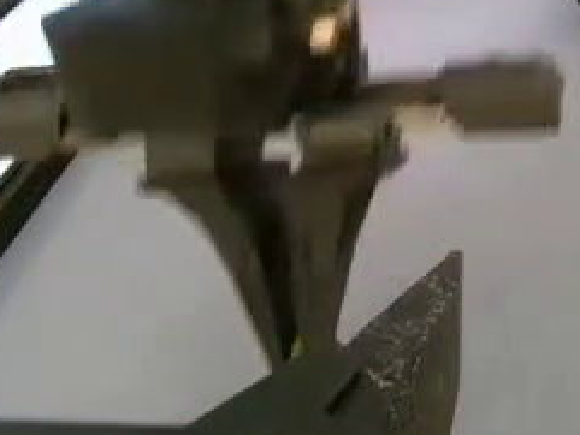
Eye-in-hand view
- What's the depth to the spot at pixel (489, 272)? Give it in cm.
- 32.8 centimeters
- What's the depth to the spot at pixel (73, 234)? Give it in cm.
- 45.7 centimeters
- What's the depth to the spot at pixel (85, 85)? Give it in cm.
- 19.5 centimeters
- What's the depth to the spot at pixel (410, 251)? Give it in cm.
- 35.6 centimeters
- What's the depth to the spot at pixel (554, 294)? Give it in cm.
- 30.6 centimeters
